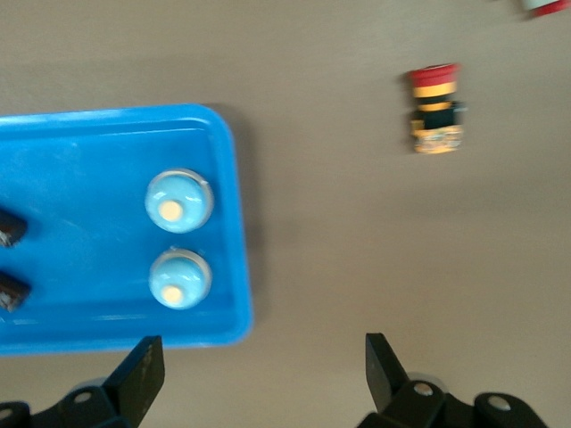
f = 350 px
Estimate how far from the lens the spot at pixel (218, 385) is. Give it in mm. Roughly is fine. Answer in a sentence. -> It's roughly 457 mm from the lens.
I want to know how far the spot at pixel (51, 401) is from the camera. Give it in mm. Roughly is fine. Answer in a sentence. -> The camera is 463 mm from the spot at pixel (51, 401).
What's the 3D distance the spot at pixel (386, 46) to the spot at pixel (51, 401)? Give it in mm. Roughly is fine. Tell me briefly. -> Estimated: 598 mm.
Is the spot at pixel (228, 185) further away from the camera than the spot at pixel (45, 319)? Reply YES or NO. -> NO
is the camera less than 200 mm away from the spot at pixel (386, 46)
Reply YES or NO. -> NO
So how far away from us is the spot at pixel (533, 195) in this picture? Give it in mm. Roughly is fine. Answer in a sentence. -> That's 368 mm.
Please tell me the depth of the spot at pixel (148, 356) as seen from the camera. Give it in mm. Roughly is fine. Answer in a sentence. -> The spot at pixel (148, 356) sits about 133 mm away.
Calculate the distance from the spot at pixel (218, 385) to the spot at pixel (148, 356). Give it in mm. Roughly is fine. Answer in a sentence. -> I'd say 370 mm.
